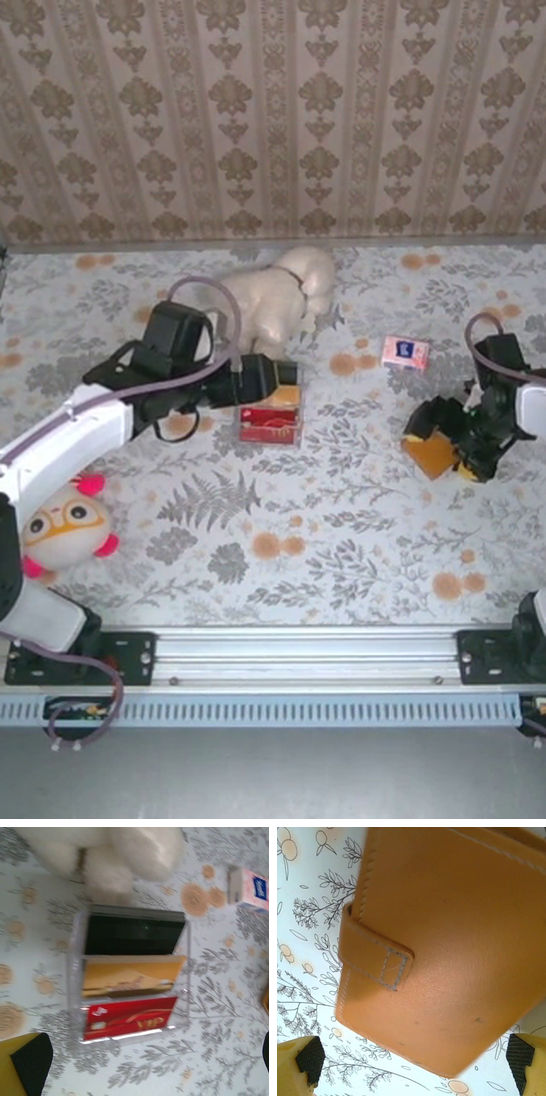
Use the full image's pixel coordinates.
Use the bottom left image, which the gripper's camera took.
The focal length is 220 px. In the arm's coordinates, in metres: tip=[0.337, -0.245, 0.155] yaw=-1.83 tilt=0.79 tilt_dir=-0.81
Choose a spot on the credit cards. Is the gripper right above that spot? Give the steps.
Credit cards: pixel (125, 1017)
Going straight down, the gripper lands at: (98, 1024)
Offset right in the picture ≈ 0.024 m
Offset up in the picture ≈ 0.004 m
Picture right, in the arm's axes = (cos(yaw), sin(yaw)) = (cos(-1.83), sin(-1.83)) = (-0.256, -0.967)
Picture up, in the arm's axes = (-sin(yaw), cos(yaw)) = (0.967, -0.256)
Move = offset right × picture right + offset up × picture up = 0.024 × (-0.256, -0.967) + 0.004 × (0.967, -0.256) = (-0.002, -0.024) m
Goal = tip + move = (0.337, -0.245) + (-0.002, -0.024) = (0.335, -0.269) m
Length of the move = √((-0.002)² + (-0.024)²) = 0.024 m
Lined up (within 0.02 m)? 0.024 ≥ 0.02, so no
